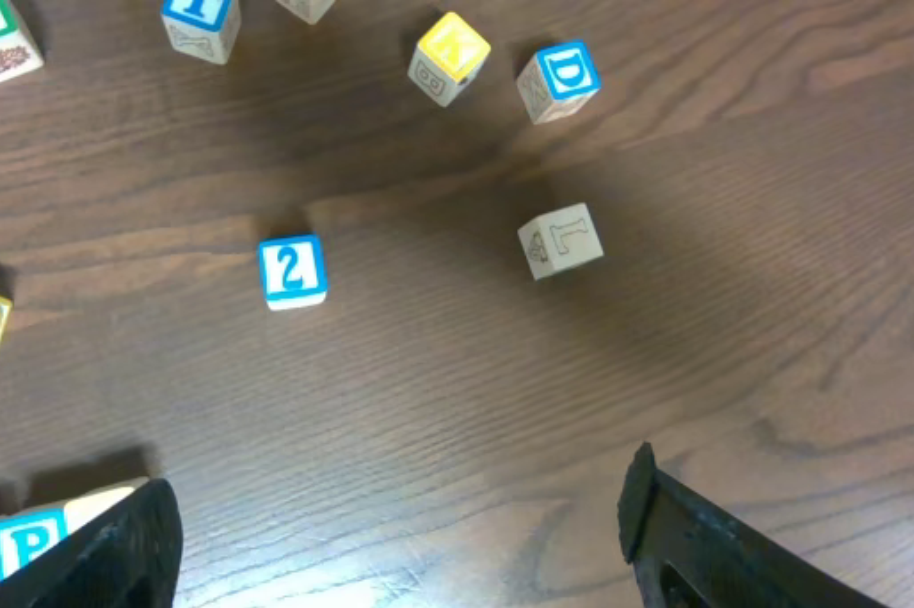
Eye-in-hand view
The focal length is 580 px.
the yellow block near x=452, y=43 vertical offset from gripper line, end-effector frame: 0.077 m up
the yellow block near x=452, y=43 side relative to gripper (left/right): right
